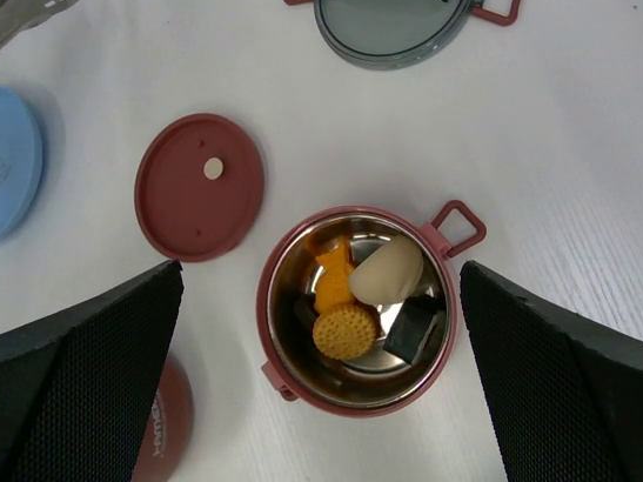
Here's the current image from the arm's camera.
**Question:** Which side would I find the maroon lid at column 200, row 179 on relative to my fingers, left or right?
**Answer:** Left for the maroon lid at column 200, row 179.

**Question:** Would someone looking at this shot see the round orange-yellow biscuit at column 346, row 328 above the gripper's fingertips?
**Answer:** No.

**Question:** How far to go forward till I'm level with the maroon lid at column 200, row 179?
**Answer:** Roughly 22.8cm ahead of the tips.

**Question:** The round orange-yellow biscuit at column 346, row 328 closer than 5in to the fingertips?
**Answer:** no

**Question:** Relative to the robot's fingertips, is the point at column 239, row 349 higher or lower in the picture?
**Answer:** In the picture, the point at column 239, row 349 appears lower than the robot's fingertips.

